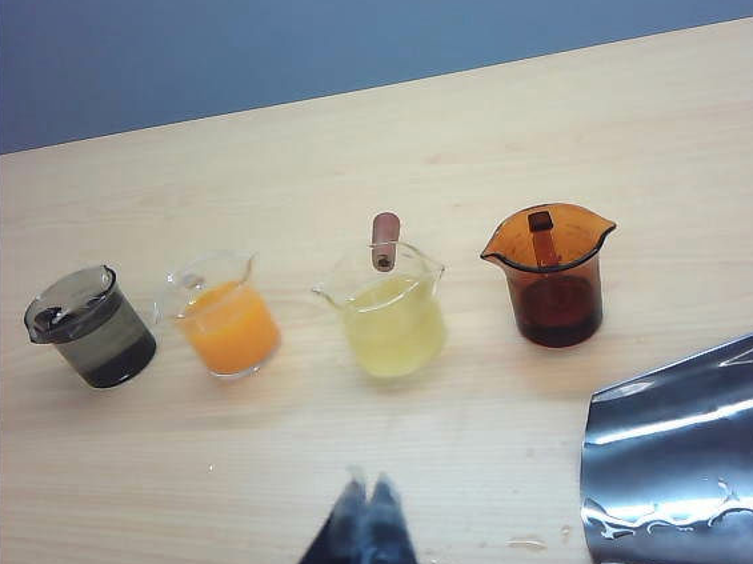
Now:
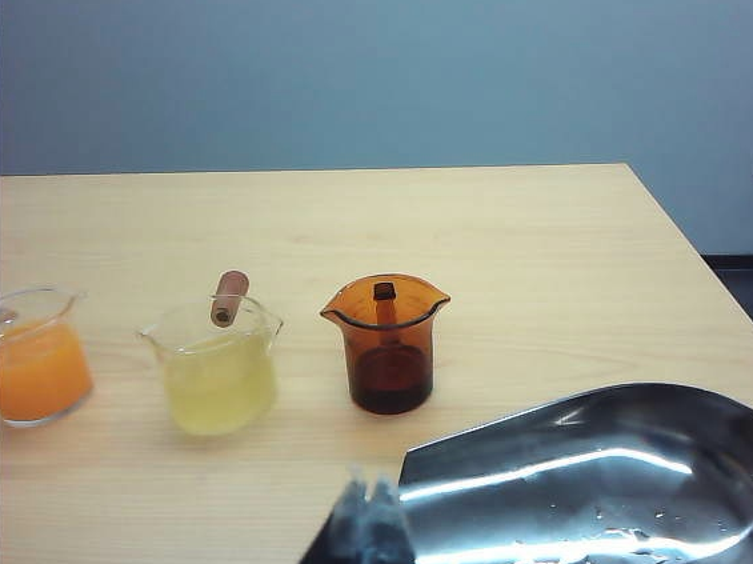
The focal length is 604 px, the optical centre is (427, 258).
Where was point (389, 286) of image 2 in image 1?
[545, 215]
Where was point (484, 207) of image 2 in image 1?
[628, 93]
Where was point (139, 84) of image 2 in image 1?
[243, 1]
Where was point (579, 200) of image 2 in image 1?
[740, 68]
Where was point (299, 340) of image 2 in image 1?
[456, 273]
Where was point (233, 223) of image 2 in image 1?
[368, 150]
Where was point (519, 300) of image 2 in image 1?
[684, 204]
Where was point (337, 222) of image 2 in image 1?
[470, 134]
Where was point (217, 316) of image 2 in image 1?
[379, 263]
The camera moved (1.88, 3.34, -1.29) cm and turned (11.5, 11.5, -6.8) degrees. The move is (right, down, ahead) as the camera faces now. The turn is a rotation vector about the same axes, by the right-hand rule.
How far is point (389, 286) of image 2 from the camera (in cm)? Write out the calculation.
In image 1: (545, 215)
Lens distortion: small
Corrected for the turn = (545, 215) rotated by (-11.5, -11.5, 6.8) degrees = (420, 344)
Disparity in y = 344 − 286 = 58 px
Pixels from centre = 344 − 258 = 86 px
Depth = (focal length × move down − pixels from centre × move ahead) / disparity = (604 × 3.34 − 86 × (-1.29)) / 58 = (2017.36 − (-110.94)) / 58 = 2128.3 / 58 = 36.7 cm
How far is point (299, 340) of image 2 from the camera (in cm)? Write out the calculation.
In image 1: (456, 273)
Lens distortion: small
Corrected for the turn = (456, 273) rotated by (-11.5, -11.5, 6.8) degrees = (324, 394)
Disparity in y = 394 − 340 = 54 px
Pixels from centre = 394 − 258 = 136 px
Depth = (focal length × move down − pixels from centre × move ahead) / disparity = (604 × 3.34 − 136 × (-1.29)) / 54 = (2017.36 − (-175.44)) / 54 = 2192.8 / 54 = 40.6 cm
